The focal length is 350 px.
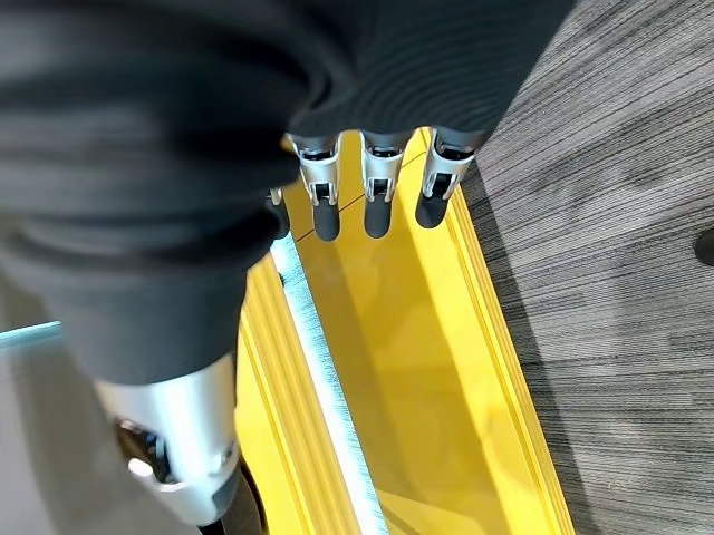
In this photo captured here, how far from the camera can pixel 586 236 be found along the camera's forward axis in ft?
1.869

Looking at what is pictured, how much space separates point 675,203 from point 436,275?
0.331 meters

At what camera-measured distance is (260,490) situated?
33.7 cm

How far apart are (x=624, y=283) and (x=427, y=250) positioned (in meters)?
0.302

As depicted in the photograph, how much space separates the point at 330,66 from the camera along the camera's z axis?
5.9 cm

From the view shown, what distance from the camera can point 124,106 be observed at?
0.045 metres

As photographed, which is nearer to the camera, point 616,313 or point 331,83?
point 331,83

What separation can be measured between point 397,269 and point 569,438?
0.449m

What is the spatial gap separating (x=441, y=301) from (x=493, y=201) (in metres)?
0.245

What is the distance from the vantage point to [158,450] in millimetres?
80

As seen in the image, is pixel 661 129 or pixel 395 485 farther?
pixel 395 485

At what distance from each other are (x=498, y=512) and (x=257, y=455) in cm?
46.2

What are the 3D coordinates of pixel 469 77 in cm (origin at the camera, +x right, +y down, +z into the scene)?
(2.6, -4.2, 7.2)

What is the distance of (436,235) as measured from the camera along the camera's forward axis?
0.542 metres

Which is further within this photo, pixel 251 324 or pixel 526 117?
pixel 526 117

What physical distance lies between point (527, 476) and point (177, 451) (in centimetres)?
58.8

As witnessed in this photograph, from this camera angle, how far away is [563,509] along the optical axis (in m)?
0.526

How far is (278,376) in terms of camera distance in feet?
0.966

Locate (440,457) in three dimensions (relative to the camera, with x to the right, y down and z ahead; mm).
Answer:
(179, 310, 637)

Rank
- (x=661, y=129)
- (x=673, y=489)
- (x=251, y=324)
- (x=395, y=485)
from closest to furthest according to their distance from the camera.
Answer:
1. (x=251, y=324)
2. (x=661, y=129)
3. (x=673, y=489)
4. (x=395, y=485)

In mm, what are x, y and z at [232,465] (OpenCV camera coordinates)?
(-29, 48, 95)

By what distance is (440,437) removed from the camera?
62.7 cm

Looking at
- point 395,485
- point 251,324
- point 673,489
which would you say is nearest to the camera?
point 251,324
